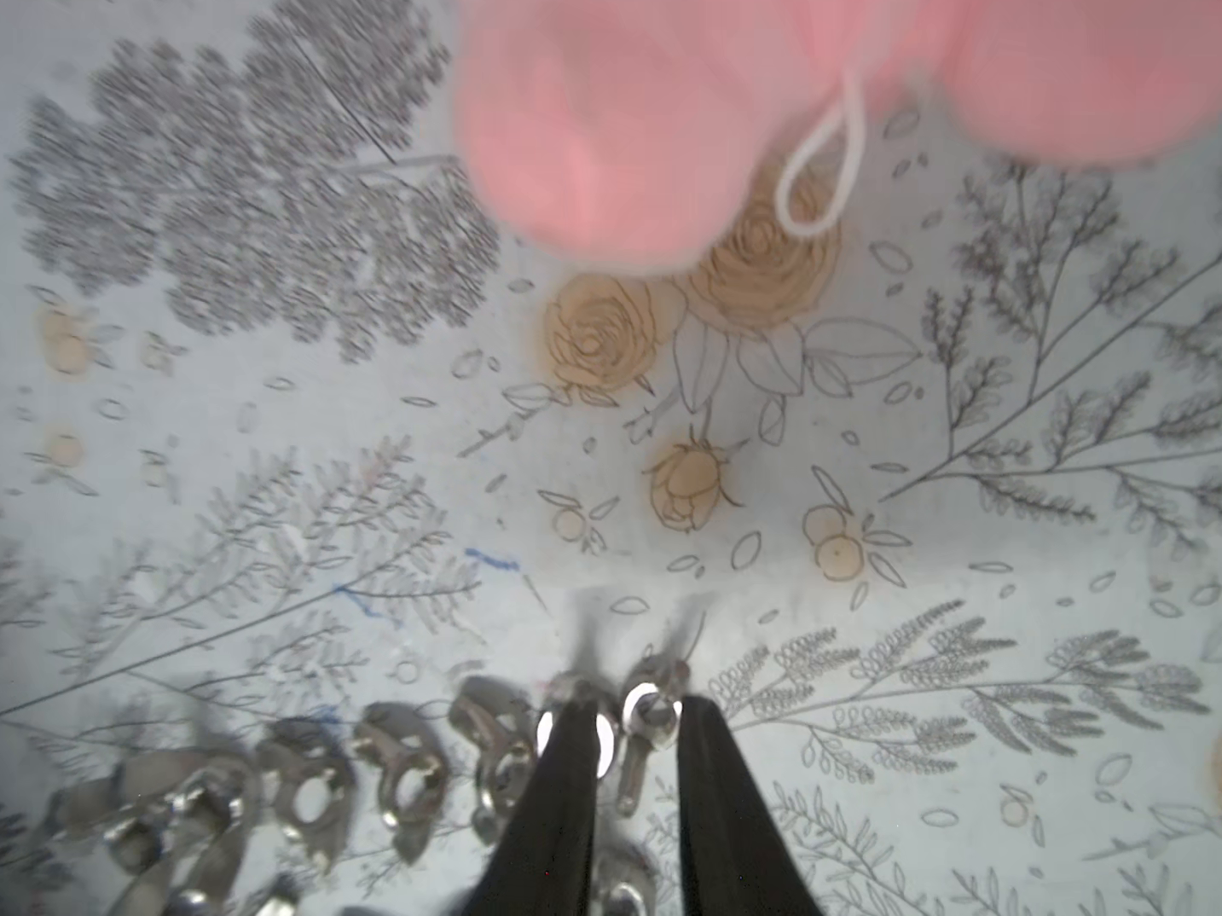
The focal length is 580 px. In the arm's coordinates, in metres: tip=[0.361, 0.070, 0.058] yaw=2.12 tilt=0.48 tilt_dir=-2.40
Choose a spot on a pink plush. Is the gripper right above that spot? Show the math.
Pink plush: pixel (711, 26)
Going straight down, the gripper lands at: (657, 632)
Error right in the image ~ 0.009 m
Error up in the image ~ 0.084 m
Image right, in the arm's axes = (cos(yaw), sin(yaw)) = (cos(2.12), sin(2.12)) = (-0.522, 0.853)
Image up, in the arm's axes = (-sin(yaw), cos(yaw)) = (-0.853, -0.522)
Move = error right * image right + error up * image up = 0.009 * (-0.522, 0.853) + 0.084 * (-0.853, -0.522) = (-0.076, -0.036) m
Target = tip + move = (0.361, 0.070) + (-0.076, -0.036) = (0.285, 0.034) m
Distance to move = sqrt((-0.076)**2 + (-0.036)**2) = 0.084 m
Lined up (within 0.02 m)? 0.084 >= 0.02, so no
